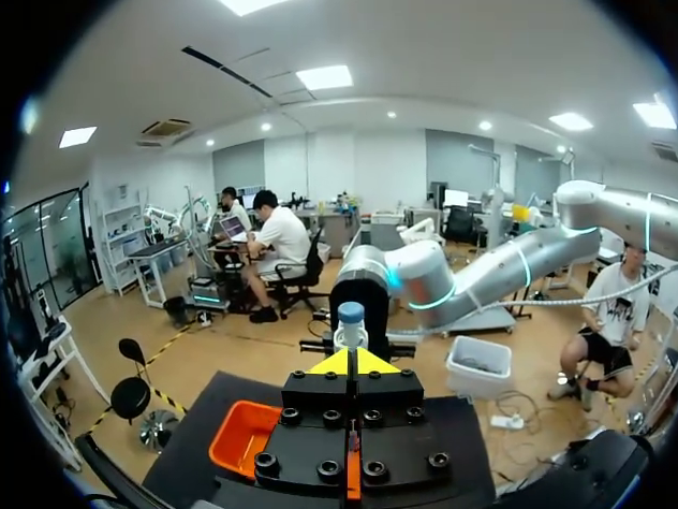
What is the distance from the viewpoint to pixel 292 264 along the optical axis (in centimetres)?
200.6

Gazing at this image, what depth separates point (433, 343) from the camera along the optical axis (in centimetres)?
168.0

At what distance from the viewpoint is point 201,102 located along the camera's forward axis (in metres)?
2.138

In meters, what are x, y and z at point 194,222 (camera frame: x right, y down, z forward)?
(-1.732, -0.394, 2.322)

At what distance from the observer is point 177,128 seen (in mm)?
2707

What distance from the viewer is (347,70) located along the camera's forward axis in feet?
6.309

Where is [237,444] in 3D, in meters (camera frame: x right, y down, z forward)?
(-0.211, 0.373, 0.302)

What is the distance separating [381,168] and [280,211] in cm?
336.4

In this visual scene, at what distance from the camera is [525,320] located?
68.19 inches

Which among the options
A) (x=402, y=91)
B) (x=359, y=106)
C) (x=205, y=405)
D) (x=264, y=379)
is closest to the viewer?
(x=205, y=405)

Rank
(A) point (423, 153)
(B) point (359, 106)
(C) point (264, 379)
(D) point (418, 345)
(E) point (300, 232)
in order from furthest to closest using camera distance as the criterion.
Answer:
(A) point (423, 153) → (B) point (359, 106) → (E) point (300, 232) → (D) point (418, 345) → (C) point (264, 379)

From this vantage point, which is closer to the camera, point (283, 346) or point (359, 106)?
point (283, 346)

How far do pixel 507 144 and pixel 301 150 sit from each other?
16.384 feet

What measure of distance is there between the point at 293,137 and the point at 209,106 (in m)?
2.524

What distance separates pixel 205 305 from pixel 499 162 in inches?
130.25

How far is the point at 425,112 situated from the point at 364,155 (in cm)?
172.8

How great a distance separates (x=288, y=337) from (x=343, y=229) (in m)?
2.198

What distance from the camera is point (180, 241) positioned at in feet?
8.241

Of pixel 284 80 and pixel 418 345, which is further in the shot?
pixel 284 80

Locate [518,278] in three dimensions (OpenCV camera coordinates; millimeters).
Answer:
(333, 41, 326)

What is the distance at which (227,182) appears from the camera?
5.261 meters

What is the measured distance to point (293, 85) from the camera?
2315 millimetres

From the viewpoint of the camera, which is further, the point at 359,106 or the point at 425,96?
the point at 359,106
